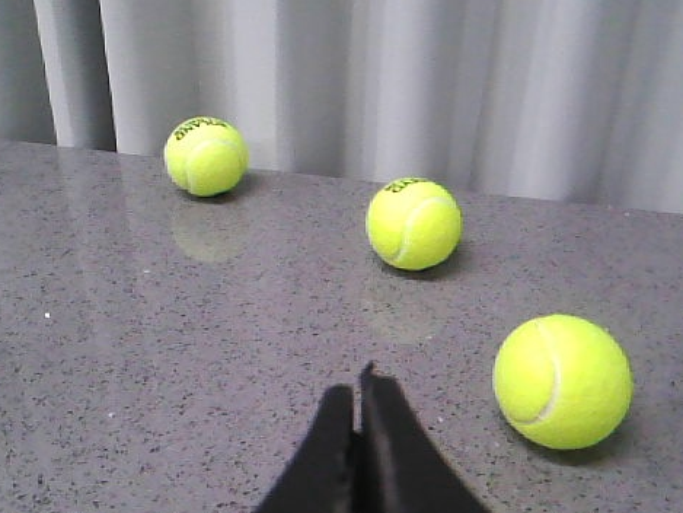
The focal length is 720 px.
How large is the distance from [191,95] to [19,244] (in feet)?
0.776

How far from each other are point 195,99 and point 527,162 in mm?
324

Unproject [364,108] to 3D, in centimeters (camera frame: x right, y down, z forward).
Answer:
(2.2, -13.8, 66.6)

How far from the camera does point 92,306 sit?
472 millimetres

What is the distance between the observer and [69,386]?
1.326 ft

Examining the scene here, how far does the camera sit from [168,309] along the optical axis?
472mm

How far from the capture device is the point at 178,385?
0.407 meters

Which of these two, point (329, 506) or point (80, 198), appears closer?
point (329, 506)

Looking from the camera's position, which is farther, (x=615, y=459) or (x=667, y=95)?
(x=667, y=95)

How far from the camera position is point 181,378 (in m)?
0.413

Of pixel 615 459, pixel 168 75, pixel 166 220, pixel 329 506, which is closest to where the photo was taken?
pixel 329 506

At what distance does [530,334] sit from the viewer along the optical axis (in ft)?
1.193

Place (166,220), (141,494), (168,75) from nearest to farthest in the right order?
1. (141,494)
2. (166,220)
3. (168,75)

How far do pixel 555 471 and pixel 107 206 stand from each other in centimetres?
41.2

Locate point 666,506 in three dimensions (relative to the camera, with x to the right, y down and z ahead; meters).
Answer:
(0.154, 0.118, 0.344)

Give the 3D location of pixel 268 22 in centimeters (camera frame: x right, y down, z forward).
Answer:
(-6.2, -20.0, 61.0)

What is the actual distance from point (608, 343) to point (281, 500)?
31.1 centimetres

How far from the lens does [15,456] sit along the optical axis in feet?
1.176

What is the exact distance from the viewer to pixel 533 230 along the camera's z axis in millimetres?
587

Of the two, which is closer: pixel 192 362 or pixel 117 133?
pixel 192 362

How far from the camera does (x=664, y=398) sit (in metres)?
0.411

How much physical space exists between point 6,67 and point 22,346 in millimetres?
392

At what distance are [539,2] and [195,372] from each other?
40.8 centimetres
